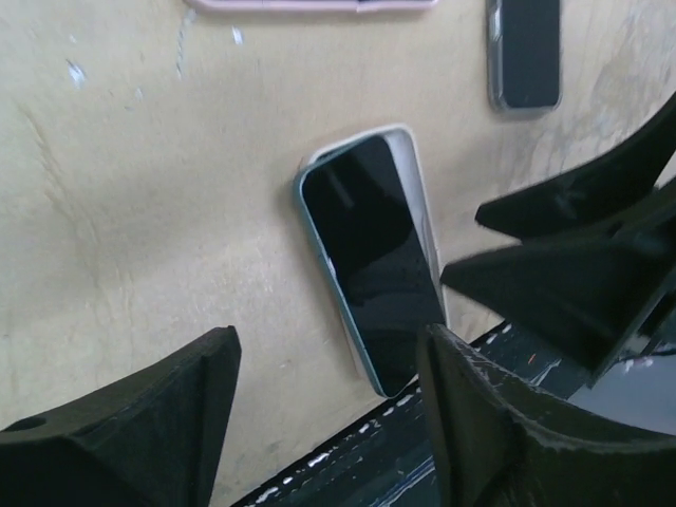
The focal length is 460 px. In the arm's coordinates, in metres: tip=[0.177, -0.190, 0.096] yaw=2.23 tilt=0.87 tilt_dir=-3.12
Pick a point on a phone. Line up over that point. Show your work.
Phone: pixel (351, 194)
Spot straight below the gripper: (226, 280)
Offset right in the image ≈ 0.067 m
Offset up in the image ≈ 0.041 m
Image right, in the arm's axes = (cos(yaw), sin(yaw)) = (cos(2.23), sin(2.23)) = (-0.612, 0.790)
Image up, in the arm's axes = (-sin(yaw), cos(yaw)) = (-0.790, -0.612)
Move = offset right × image right + offset up × image up = 0.067 × (-0.612, 0.790) + 0.041 × (-0.790, -0.612) = (-0.073, 0.028) m
New position = tip + move = (0.177, -0.190) + (-0.073, 0.028) = (0.104, -0.162) m
Distance to move = √((-0.073)² + 0.028²) = 0.078 m
Lined up before the move (within 0.02 m)? 0.078 ≥ 0.02, so no
